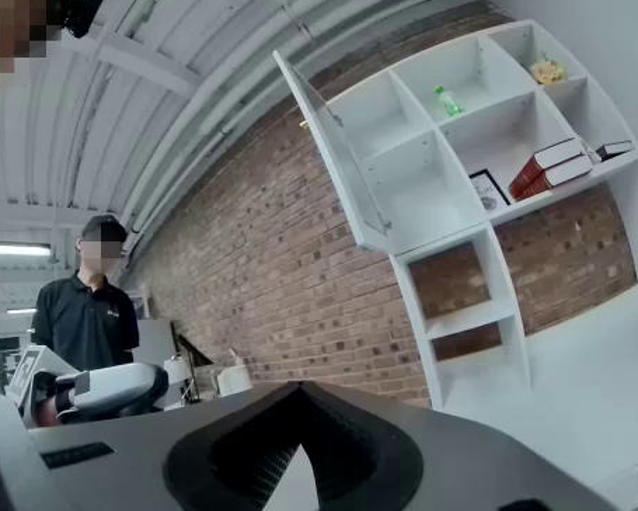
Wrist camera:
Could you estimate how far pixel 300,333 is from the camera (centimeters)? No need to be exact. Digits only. 110
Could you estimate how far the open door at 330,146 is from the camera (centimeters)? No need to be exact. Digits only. 44
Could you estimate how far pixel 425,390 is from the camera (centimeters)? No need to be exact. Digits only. 78
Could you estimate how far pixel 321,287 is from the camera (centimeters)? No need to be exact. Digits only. 106
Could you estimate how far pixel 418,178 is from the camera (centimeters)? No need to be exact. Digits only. 80
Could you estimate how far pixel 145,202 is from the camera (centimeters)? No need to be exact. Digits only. 172
